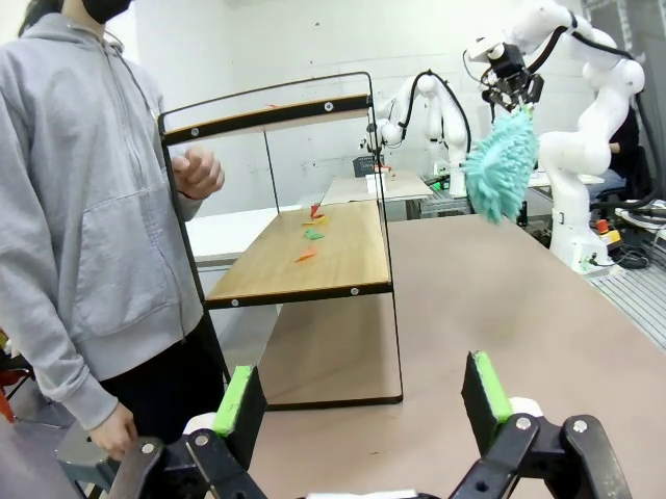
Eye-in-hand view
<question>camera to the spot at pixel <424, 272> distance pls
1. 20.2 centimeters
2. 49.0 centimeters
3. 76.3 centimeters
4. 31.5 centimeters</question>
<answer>3</answer>
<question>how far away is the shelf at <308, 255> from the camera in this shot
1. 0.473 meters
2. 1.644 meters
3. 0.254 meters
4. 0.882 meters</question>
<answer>1</answer>
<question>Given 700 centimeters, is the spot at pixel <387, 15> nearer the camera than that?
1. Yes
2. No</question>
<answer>1</answer>
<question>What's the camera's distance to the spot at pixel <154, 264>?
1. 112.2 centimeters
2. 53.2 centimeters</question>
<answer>2</answer>
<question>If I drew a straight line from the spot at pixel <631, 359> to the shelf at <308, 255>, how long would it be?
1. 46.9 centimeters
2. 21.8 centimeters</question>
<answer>1</answer>
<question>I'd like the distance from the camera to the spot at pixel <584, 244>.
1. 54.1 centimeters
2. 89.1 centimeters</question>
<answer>2</answer>
